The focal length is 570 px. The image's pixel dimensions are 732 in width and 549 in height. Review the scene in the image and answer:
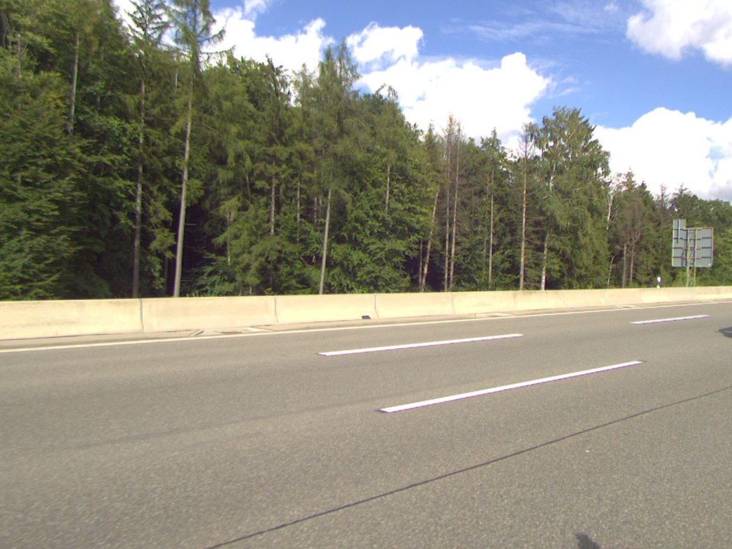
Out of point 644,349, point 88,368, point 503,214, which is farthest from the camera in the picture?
point 503,214

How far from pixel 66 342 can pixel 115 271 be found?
36332 mm

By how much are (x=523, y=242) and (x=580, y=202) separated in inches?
369

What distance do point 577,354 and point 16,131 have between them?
3243 centimetres

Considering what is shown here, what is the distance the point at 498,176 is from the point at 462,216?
6138 millimetres

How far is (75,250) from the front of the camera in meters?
39.4

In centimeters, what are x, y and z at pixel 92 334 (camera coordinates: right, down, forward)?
(-581, 122, 1234)

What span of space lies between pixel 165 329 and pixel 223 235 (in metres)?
44.5

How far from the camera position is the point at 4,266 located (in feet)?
103

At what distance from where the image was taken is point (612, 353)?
10.6 metres

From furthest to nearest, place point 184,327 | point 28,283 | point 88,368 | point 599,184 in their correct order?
point 599,184 → point 28,283 → point 184,327 → point 88,368

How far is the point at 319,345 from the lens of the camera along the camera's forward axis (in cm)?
1155

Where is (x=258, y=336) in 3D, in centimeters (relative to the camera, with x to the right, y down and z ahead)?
(-239, 134, 1283)

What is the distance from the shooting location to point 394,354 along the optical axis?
10288 mm

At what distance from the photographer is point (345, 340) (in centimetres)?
1231

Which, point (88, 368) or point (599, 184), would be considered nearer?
point (88, 368)

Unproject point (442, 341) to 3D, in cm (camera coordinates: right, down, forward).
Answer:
(166, 138, 1230)

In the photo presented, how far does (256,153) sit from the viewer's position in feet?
154

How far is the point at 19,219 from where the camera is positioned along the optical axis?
105 feet

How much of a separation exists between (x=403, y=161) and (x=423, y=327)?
35979 mm

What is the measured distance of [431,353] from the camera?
34.5 ft

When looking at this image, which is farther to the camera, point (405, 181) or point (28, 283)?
point (405, 181)
